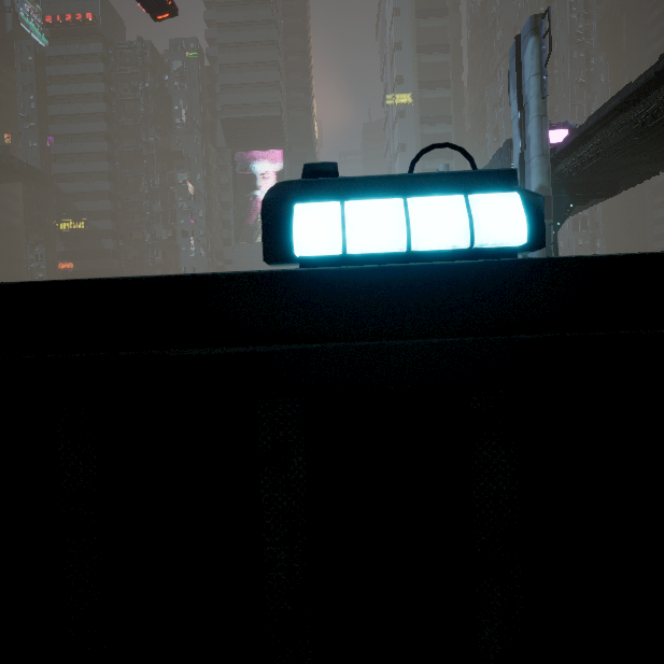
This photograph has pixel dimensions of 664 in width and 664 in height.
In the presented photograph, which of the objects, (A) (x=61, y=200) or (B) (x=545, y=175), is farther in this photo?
(A) (x=61, y=200)

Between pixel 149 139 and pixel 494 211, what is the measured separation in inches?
2752

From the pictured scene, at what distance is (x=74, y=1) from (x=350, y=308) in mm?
82407

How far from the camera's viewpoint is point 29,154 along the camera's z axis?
2183 inches

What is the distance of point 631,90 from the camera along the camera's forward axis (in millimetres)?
11027

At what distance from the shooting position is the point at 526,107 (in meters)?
15.8

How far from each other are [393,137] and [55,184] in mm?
58401

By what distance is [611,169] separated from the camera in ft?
49.2

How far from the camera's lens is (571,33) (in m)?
54.6

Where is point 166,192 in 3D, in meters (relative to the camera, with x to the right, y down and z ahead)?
(-26.98, -23.11, 56.40)

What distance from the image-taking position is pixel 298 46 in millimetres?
56331

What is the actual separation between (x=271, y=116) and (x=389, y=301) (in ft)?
195

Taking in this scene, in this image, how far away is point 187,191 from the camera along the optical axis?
176 feet

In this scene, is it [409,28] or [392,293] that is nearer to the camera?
[392,293]

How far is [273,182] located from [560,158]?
2612 inches

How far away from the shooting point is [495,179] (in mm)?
1594

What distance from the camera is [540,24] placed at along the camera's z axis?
1485 cm

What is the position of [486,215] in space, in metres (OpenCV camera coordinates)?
(0.71, -0.53, 1.55)

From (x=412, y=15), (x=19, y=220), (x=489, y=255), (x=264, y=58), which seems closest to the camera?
(x=489, y=255)

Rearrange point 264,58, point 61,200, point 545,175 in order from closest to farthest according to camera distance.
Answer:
point 545,175 < point 264,58 < point 61,200

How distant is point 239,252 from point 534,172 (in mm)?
46133

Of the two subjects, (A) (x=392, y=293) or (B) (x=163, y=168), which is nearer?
(A) (x=392, y=293)

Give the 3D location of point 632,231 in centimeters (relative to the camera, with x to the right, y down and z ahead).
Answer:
(5773, -1954, 6530)
